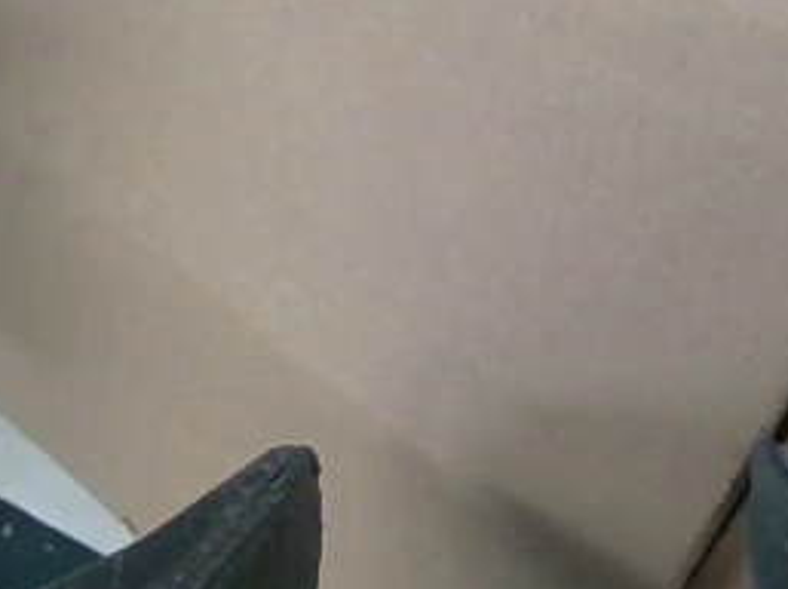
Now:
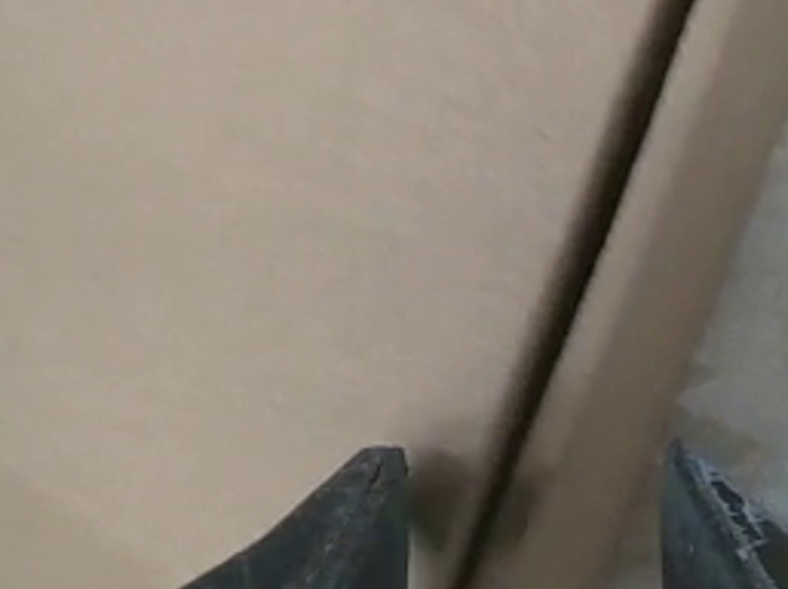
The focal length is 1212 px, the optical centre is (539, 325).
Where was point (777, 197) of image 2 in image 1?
out of view
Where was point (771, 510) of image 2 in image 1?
out of view
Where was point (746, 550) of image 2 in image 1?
on the gripper
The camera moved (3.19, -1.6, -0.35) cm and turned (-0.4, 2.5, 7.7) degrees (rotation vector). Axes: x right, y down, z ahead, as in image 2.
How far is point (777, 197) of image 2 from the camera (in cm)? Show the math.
Match in image 1: out of view, so can't triangulate
Depth by eye ≈ 19.9 cm
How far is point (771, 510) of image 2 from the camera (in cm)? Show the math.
Match in image 1: out of view, so can't triangulate
Depth by eye ≈ 20.6 cm
